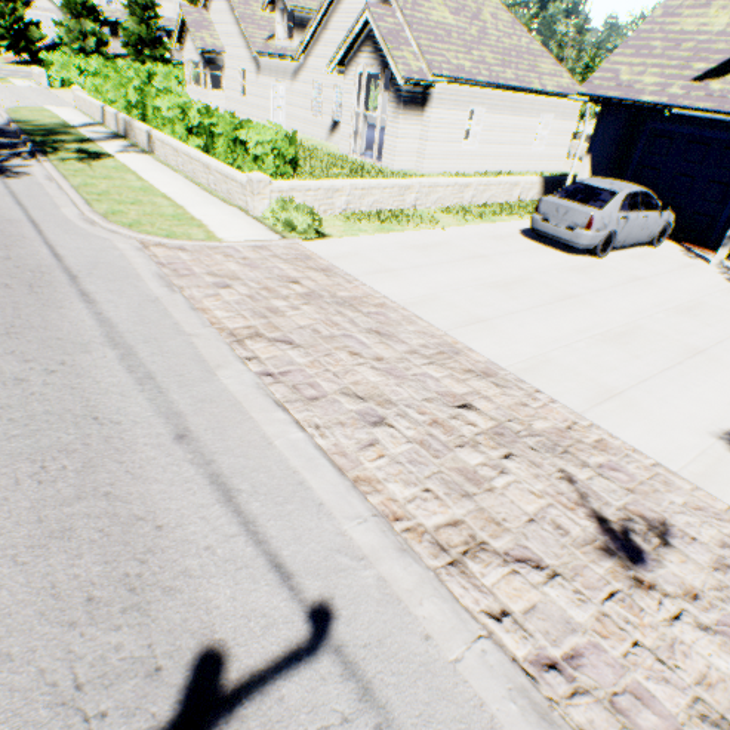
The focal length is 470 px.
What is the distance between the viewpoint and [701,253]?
14.0 metres

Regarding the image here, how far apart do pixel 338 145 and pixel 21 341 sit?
2213cm

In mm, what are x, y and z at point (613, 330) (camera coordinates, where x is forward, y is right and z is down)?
(8399, 4424, -577)

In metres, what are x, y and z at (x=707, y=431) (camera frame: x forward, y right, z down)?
(5.92, 4.37, 0.87)

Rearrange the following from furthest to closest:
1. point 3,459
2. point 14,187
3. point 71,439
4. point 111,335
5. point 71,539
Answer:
point 14,187 → point 111,335 → point 71,439 → point 3,459 → point 71,539

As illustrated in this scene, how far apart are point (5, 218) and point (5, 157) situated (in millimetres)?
6463

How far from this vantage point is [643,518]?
14.5 ft

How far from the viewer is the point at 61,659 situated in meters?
2.90

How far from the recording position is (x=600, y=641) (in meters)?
3.30

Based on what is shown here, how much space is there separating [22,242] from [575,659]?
10575mm

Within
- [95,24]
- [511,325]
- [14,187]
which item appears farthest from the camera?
[95,24]

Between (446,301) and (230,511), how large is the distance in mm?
5910

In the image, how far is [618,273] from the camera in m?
11.4

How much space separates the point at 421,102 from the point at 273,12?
13.9 m

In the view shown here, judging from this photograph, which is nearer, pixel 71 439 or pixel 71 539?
pixel 71 539

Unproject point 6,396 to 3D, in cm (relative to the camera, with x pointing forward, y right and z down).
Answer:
(511, -382, 35)

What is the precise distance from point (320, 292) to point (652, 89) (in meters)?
11.8

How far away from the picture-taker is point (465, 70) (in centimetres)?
1991

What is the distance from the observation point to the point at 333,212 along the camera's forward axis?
13.2 m

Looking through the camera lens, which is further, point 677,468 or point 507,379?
point 507,379

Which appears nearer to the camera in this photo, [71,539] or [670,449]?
[71,539]

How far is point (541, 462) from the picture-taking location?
4.99 metres

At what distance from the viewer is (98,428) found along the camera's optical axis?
15.8 feet
